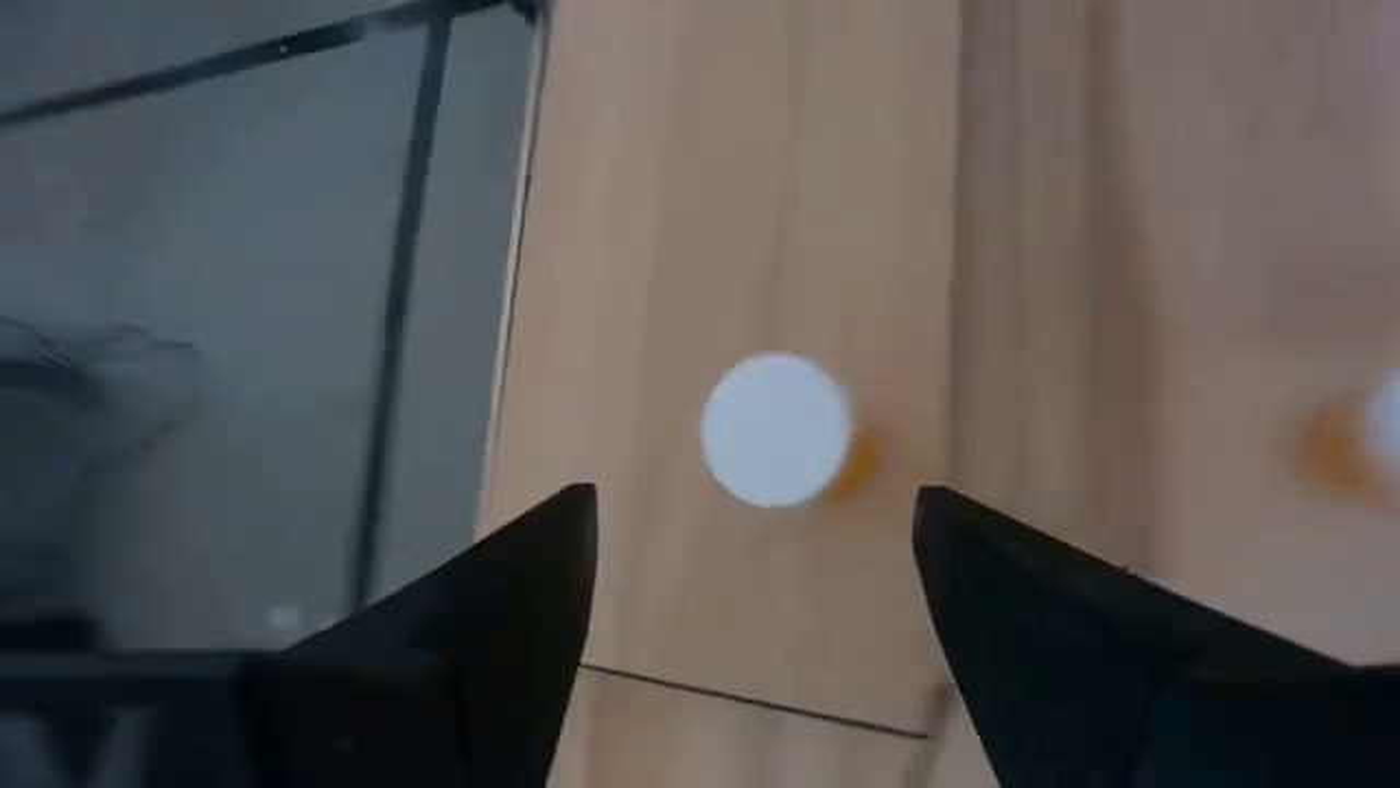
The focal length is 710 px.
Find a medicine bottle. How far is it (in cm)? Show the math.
Position in the image: (775, 430)
Opposite edges: (700, 444), (855, 417)
Span in the image = √((855 − 700)² + (444 − 417)²) = 157 px
Real span ≈ 4.7 cm
Depth = focal length × real span ÷ span in the image = 710 × 4.7 ÷ 157 = 21.3 cm
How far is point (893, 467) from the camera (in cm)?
25.6
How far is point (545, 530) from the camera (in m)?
0.086
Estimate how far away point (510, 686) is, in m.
0.069
